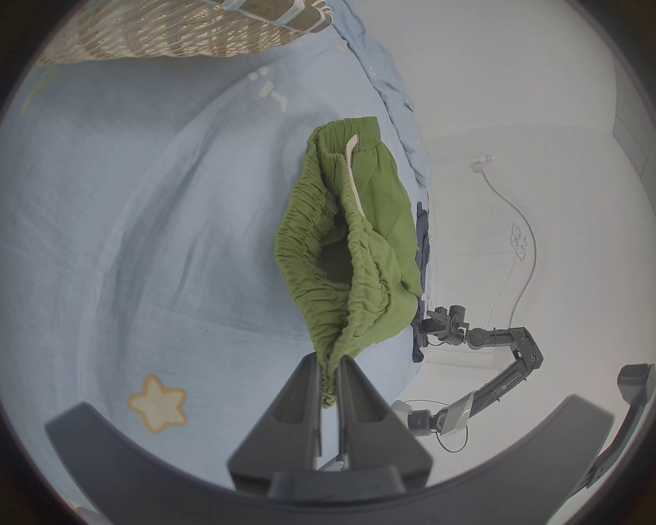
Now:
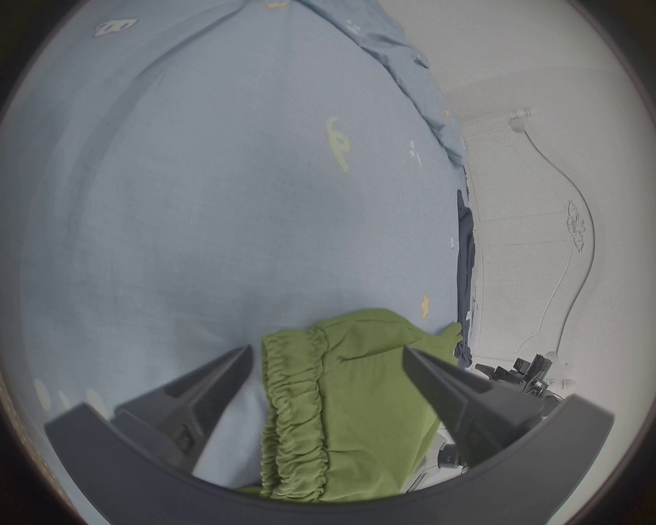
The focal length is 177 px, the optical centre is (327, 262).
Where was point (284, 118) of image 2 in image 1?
[345, 100]
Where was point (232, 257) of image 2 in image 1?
[332, 118]
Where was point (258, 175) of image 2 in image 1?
[339, 108]
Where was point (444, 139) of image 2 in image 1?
[413, 161]
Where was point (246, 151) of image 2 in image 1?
[337, 100]
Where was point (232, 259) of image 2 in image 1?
[332, 119]
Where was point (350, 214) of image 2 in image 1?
hidden
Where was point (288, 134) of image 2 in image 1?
[346, 105]
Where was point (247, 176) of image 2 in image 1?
[337, 106]
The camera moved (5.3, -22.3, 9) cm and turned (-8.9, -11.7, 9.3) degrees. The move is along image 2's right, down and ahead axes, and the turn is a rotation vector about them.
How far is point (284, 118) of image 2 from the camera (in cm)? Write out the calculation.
Same point in image 1: (345, 100)
Lens distortion: too large to triangulate
Depth: about 9.4 cm
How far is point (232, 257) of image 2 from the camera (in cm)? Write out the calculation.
Same point in image 1: (332, 118)
Lens distortion: too large to triangulate
Depth: about 7.5 cm
